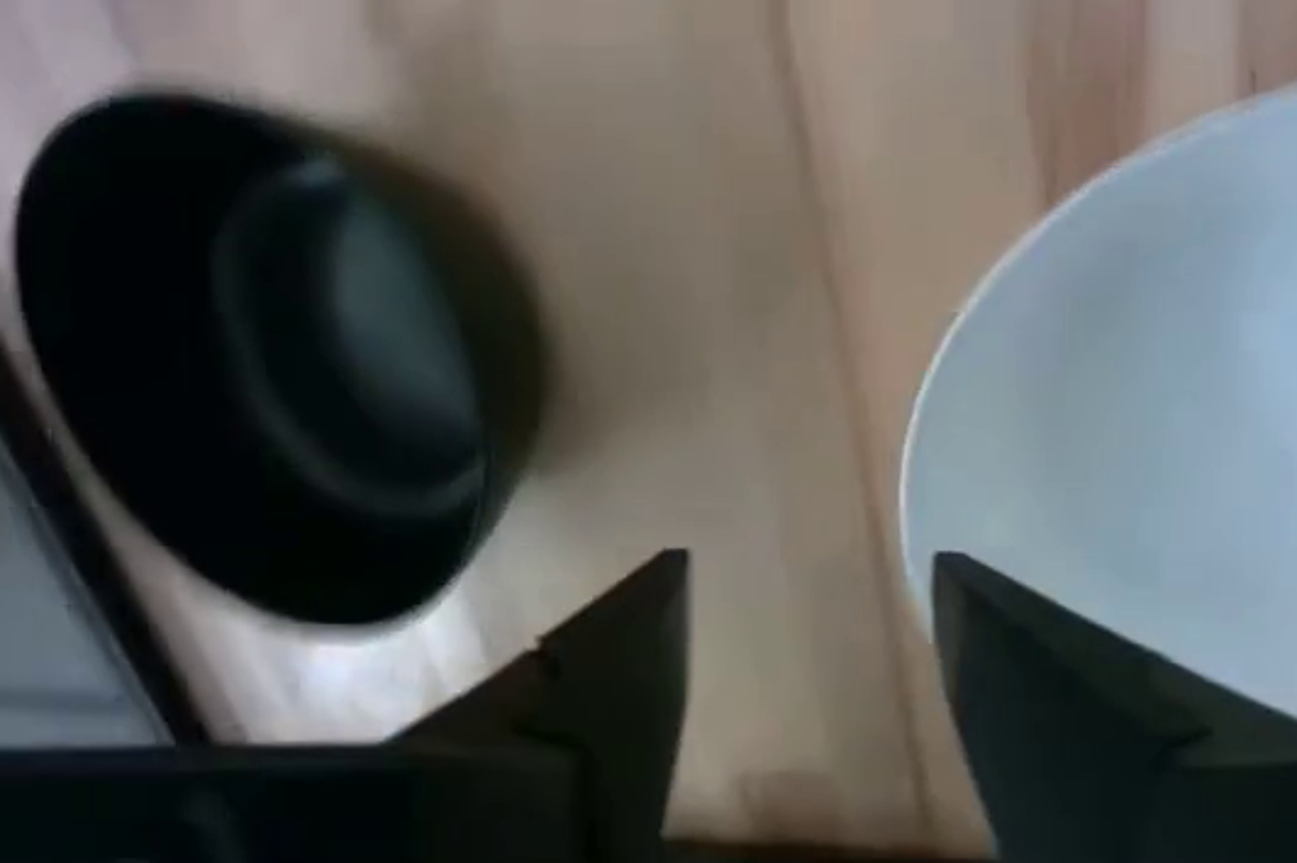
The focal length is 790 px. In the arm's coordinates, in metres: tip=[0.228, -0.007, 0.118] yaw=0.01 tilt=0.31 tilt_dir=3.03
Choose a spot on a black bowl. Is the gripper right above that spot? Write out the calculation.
Black bowl: at (284, 354)
Going straight down, the gripper lands at: (913, 381)
Gap right in the image ≈ -0.225 m
Gap up in the image ≈ -0.003 m
Image right, in the arm's axes = (cos(yaw), sin(yaw)) = (cos(0.01), sin(0.01)) = (1.000, 0.010)
Image up, in the arm's axes = (-sin(yaw), cos(yaw)) = (-0.010, 1.000)
Move = gap right × image right + gap up × image up = -0.225 × (1.000, 0.010) + (-0.003) × (-0.010, 1.000) = (-0.225, -0.005) m
New position = tip + move = (0.228, -0.007) + (-0.225, -0.005) = (0.003, -0.012) m
Length of the move = √((-0.225)² + (-0.005)²) = 0.225 m
Lined up (within 0.02 m)? 0.225 ≥ 0.02, so no
